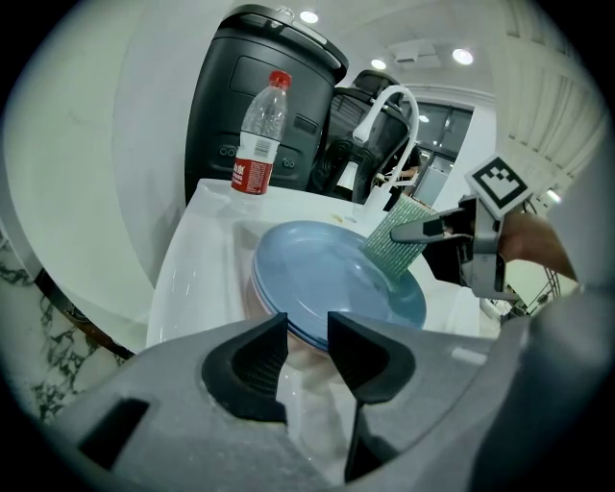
distance camera to the spot at pixel x=408, y=170: 1418 millimeters
depth reading for the blue plate seen at x=326, y=273: 180 millimeters
